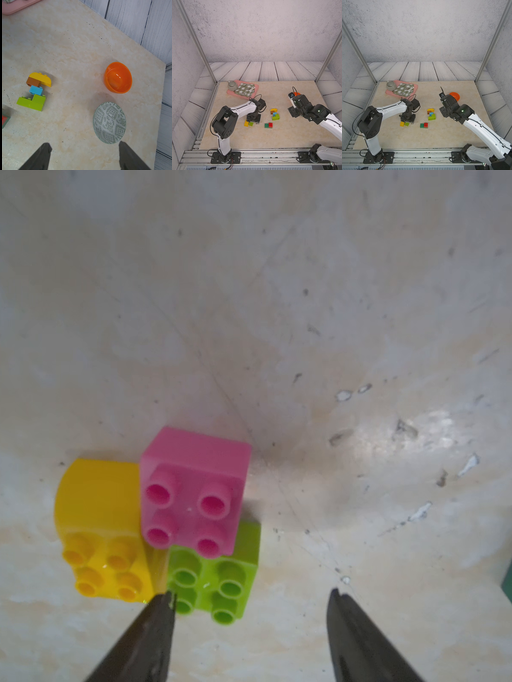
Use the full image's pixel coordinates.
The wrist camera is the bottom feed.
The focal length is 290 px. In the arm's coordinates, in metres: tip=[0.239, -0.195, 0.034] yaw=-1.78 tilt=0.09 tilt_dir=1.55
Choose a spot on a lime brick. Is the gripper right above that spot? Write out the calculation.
Lime brick: pixel (211, 576)
Spot straight below the gripper: (245, 592)
Offset right in the image ≈ -0.013 m
Offset up in the image ≈ 0.001 m
Image right, in the arm's axes = (cos(yaw), sin(yaw)) = (cos(-1.78), sin(-1.78)) = (-0.208, -0.978)
Image up, in the arm's axes = (-sin(yaw), cos(yaw)) = (0.978, -0.208)
Move = offset right × image right + offset up × image up = -0.013 × (-0.208, -0.978) + 0.001 × (0.978, -0.208) = (0.004, 0.013) m
Goal = tip + move = (0.239, -0.195) + (0.004, 0.013) = (0.243, -0.182) m
Length of the move = √(0.004² + 0.013²) = 0.014 m
Lined up (within 0.02 m)? 0.014 < 0.02, so yes
